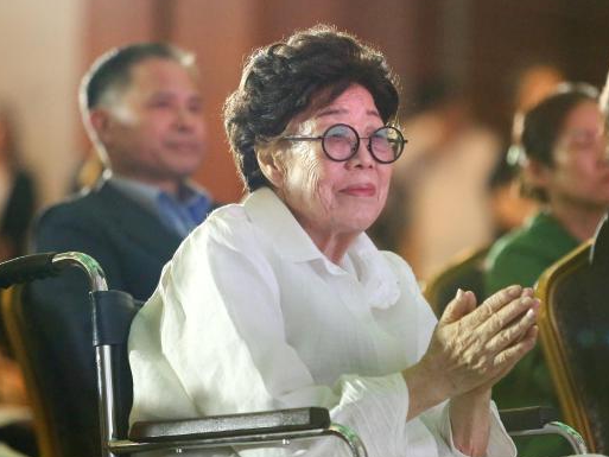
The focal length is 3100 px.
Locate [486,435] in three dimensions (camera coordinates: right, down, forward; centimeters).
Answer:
(26, 29, 436)

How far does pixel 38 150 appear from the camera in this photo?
13878mm

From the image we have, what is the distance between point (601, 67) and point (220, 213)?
3.08 metres

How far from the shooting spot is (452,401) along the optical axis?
4.35 meters

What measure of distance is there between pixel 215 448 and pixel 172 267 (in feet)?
0.95

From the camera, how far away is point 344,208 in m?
4.30

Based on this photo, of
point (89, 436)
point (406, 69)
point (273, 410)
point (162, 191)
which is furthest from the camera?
point (406, 69)

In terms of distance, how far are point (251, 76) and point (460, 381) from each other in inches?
24.5

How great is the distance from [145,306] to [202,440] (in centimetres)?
51

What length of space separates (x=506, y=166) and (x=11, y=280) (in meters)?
5.35

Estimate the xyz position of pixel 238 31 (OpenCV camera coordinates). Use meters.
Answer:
(-0.18, -0.54, 8.42)

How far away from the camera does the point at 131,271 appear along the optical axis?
18.8ft

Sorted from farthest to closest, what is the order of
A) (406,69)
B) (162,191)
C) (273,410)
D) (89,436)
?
(406,69), (162,191), (89,436), (273,410)

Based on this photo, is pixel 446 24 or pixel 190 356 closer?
pixel 190 356

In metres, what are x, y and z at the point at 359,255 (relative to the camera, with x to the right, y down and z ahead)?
(0.08, 0.04, 4.47)

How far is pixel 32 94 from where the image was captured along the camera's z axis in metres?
14.1

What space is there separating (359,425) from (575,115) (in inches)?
97.4

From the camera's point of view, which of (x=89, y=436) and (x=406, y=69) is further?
(x=406, y=69)

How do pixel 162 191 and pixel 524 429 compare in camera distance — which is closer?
pixel 524 429

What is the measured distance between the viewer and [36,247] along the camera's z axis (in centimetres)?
598

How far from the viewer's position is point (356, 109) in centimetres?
430

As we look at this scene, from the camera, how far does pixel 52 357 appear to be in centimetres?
518

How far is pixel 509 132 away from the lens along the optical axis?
12.0m
